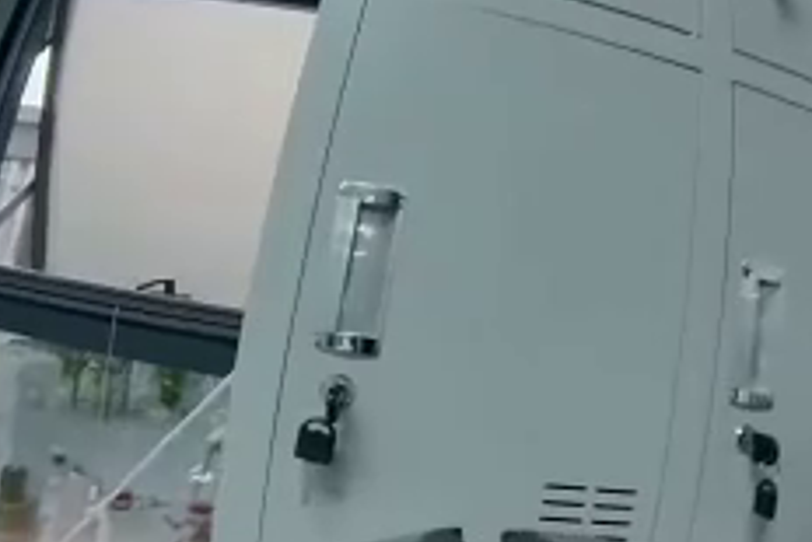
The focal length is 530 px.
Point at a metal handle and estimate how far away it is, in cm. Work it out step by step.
Location: (369, 208)
Endpoints: (348, 356), (372, 186)
Size in the image = √((372 − 348)² + (356 − 186)²) = 172 px
True size ≈ 10.9 cm
Distance = focal length × true size / size in the image = 530 × 10.9 / 172 = 33.6 cm
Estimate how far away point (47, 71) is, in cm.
108.5
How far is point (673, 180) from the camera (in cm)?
37.2
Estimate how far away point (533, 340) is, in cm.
34.1
